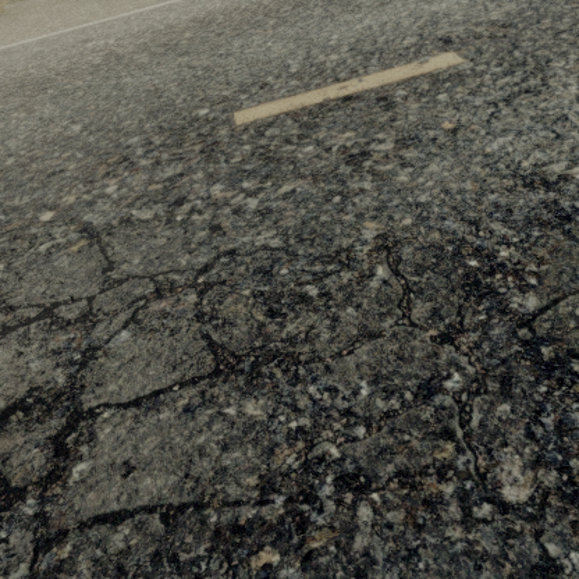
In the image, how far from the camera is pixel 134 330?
1.86 metres

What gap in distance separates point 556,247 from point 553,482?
0.92m

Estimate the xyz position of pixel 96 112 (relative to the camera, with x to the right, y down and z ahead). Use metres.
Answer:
(-1.43, -1.33, 3.35)

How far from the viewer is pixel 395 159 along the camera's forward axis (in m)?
2.27

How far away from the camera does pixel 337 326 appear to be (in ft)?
5.55

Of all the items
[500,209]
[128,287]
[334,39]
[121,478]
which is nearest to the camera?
[121,478]

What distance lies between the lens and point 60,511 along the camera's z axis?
146 cm

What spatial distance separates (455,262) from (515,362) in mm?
472

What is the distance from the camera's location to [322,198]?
7.14ft

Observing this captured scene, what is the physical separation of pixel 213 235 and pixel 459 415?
134cm

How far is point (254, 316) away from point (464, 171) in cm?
123

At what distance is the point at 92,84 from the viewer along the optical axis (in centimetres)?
376

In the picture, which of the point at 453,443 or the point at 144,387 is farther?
the point at 144,387

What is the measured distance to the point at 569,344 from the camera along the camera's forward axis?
1.47m

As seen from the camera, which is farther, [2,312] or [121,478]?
[2,312]

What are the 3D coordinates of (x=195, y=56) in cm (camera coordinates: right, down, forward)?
(-78, -196, 374)

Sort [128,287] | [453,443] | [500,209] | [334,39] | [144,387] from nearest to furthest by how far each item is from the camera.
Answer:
[453,443] → [144,387] → [500,209] → [128,287] → [334,39]

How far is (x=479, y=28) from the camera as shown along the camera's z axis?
10.0 feet

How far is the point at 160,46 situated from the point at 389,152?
2909 mm

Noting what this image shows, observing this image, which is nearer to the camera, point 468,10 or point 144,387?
point 144,387

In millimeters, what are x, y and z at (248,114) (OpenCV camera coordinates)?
(-259, -1123, 2851)

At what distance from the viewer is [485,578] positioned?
3.74 ft

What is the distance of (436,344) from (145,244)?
1.45 meters
